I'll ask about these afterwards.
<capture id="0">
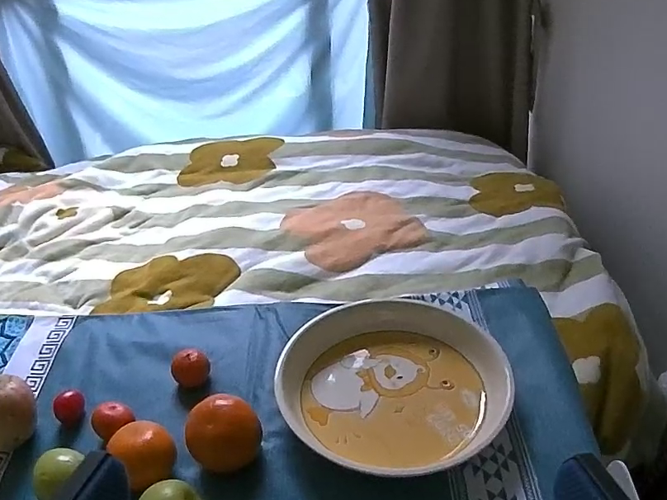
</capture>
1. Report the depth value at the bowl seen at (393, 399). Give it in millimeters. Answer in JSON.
{"estimate_mm": 432}
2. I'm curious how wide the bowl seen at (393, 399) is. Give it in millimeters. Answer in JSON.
{"estimate_mm": 198}
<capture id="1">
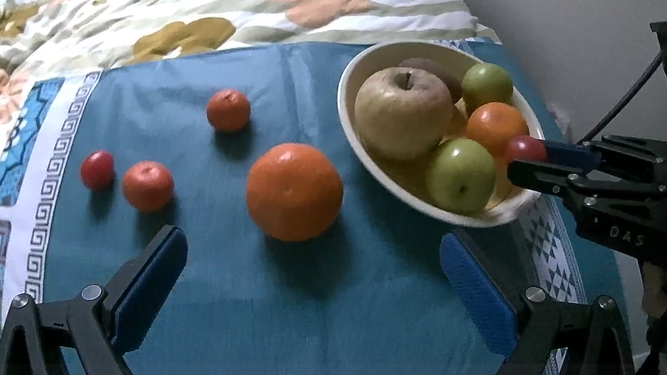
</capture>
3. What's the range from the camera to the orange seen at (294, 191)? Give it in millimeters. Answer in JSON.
{"estimate_mm": 165}
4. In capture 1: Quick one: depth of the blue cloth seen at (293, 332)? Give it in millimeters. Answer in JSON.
{"estimate_mm": 157}
